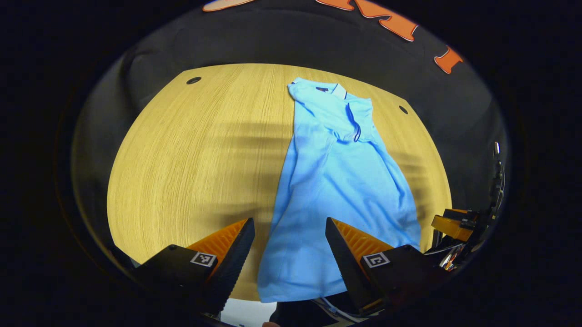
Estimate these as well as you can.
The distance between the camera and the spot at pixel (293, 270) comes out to 17.1 cm.
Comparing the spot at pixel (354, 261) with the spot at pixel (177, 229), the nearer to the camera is the spot at pixel (354, 261).
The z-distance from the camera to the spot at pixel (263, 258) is 17.7 cm.
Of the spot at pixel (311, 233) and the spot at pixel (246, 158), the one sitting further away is the spot at pixel (246, 158).
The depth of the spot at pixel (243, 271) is 16.5 cm.
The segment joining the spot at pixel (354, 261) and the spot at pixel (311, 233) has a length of 14.4 cm.
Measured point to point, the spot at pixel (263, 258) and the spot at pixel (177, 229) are 16.2 cm apart.
